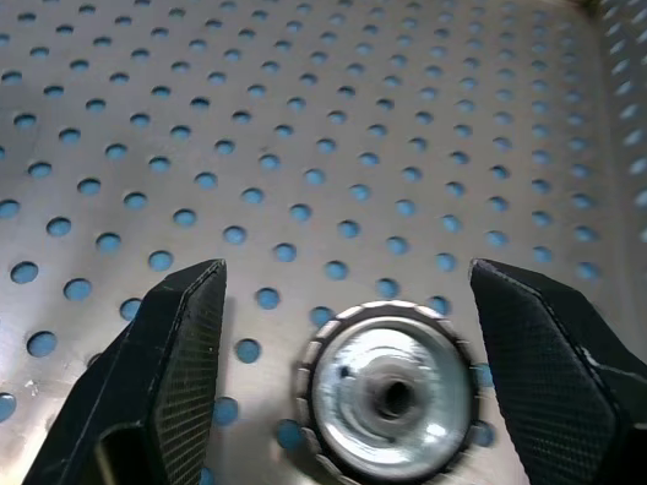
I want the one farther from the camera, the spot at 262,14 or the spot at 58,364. spot at 262,14
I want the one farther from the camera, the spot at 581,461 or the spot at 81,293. spot at 81,293
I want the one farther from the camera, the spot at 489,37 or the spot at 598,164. spot at 489,37
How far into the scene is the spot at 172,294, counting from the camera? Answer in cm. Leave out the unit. 8.0
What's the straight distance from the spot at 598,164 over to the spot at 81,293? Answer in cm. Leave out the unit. 18.8
